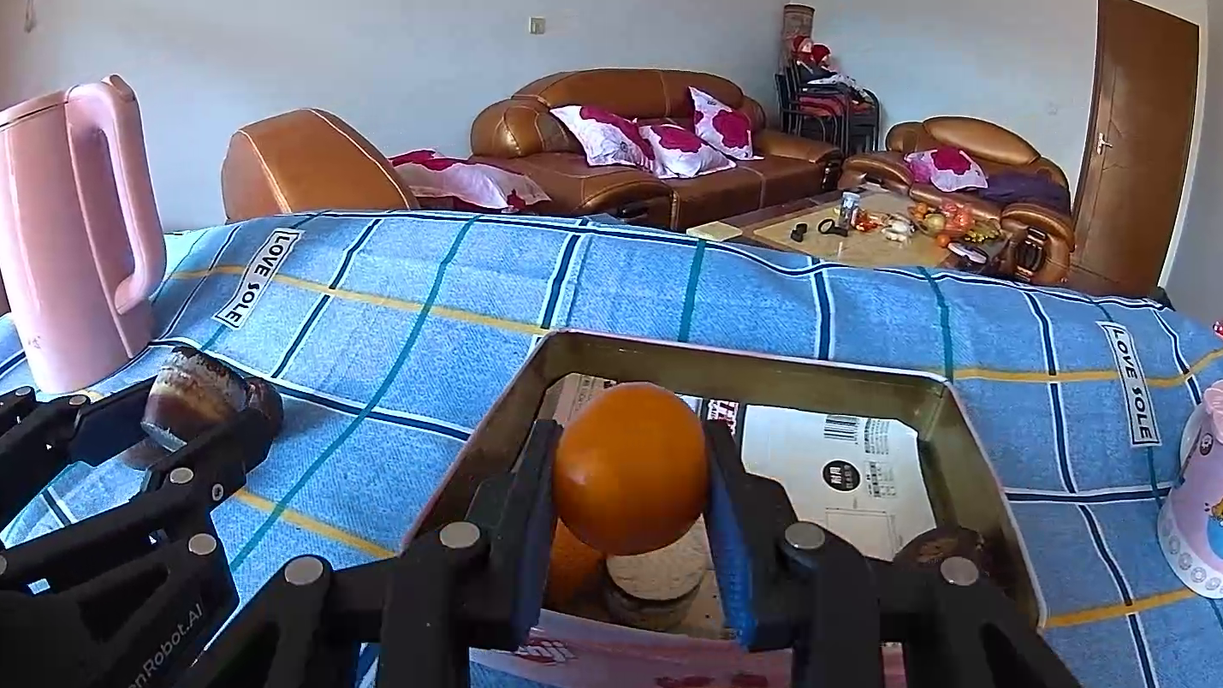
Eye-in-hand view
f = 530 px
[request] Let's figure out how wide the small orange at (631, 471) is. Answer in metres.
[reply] 0.031 m
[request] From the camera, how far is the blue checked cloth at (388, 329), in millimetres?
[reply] 300 mm
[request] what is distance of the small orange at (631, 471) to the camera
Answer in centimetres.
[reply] 9.7 cm
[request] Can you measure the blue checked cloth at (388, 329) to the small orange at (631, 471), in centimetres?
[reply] 25.1 cm
